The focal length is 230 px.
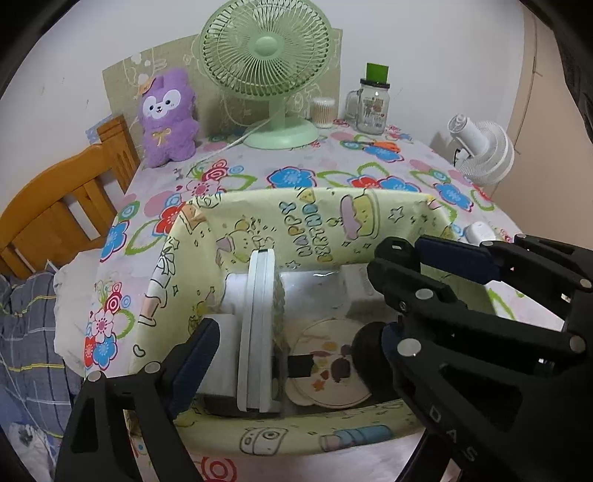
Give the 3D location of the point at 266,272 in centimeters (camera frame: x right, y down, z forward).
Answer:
(-2.4, 1.0, 16.6)

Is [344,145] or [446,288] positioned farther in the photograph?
[344,145]

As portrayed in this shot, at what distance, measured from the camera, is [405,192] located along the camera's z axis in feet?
0.515

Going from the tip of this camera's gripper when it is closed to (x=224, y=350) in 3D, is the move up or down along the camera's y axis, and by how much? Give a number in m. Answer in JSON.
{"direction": "down", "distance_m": 0.023}

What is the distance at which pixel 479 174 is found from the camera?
1.856 ft

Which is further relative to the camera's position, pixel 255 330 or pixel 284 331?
pixel 284 331

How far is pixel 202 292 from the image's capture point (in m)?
0.157

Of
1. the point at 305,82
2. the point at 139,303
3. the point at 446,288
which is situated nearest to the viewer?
the point at 446,288

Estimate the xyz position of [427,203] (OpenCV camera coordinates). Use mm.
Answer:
(102, -44, 157)

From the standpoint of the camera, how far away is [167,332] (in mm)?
106

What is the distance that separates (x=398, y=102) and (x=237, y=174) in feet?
1.937

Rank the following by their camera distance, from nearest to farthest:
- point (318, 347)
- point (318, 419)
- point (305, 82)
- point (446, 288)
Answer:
point (446, 288), point (318, 419), point (318, 347), point (305, 82)

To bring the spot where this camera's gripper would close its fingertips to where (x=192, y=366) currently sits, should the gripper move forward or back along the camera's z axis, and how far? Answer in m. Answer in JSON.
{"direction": "back", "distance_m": 0.054}

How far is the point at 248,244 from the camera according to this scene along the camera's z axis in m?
0.183

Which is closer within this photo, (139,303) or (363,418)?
(363,418)

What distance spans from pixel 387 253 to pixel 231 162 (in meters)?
0.363

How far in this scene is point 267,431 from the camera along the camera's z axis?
6.9cm

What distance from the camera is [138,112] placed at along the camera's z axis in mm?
333

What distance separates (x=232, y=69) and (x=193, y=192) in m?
0.215

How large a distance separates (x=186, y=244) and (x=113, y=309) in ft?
0.537

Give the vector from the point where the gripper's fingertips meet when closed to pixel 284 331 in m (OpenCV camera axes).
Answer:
(-0.011, 0.022, 0.043)

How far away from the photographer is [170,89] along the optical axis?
0.316 metres

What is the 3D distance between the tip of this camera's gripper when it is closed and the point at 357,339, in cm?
6.0

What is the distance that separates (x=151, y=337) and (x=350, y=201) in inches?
6.01

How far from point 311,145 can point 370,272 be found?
387 millimetres

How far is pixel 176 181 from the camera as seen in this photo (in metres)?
0.353

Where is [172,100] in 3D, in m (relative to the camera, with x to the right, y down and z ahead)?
(-0.256, -0.322, 0.326)
